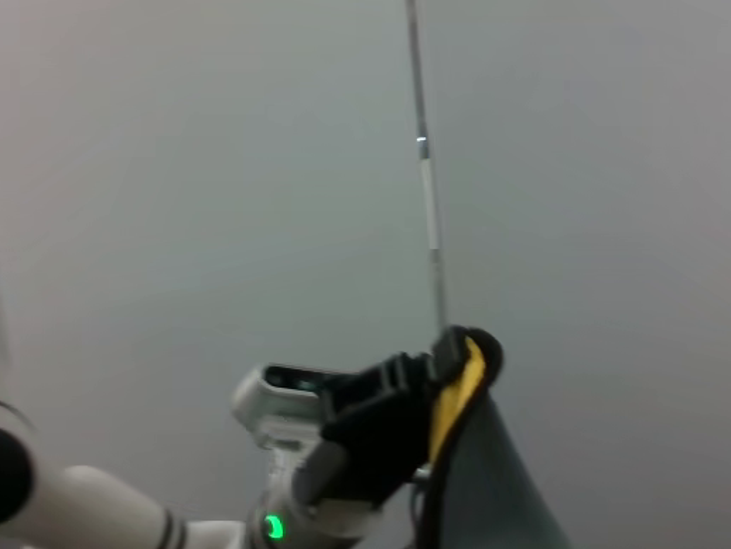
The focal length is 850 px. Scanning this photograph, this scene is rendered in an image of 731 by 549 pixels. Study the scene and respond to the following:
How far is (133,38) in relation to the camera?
2.514 ft

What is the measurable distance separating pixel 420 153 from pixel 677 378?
0.306 meters

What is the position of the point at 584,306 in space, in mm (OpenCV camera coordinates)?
(197, 29, 763)

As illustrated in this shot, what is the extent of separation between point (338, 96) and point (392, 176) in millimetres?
84

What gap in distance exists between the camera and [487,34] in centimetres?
75.6

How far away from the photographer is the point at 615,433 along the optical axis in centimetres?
76.6

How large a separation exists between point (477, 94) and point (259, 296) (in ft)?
0.871

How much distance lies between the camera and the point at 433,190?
0.765 m

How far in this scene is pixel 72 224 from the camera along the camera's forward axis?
77.7cm

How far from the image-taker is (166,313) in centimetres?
78.2

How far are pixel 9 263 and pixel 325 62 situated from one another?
333mm

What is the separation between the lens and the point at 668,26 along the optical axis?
0.747 m

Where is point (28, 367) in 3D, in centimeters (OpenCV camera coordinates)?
(-30.3, 8.4, 78.5)

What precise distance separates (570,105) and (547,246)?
12.5cm

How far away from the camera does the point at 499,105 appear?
75.8 centimetres

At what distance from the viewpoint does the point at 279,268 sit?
777 millimetres

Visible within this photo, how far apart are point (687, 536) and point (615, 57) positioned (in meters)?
0.432

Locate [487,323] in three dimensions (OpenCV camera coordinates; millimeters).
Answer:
(110, 44, 770)
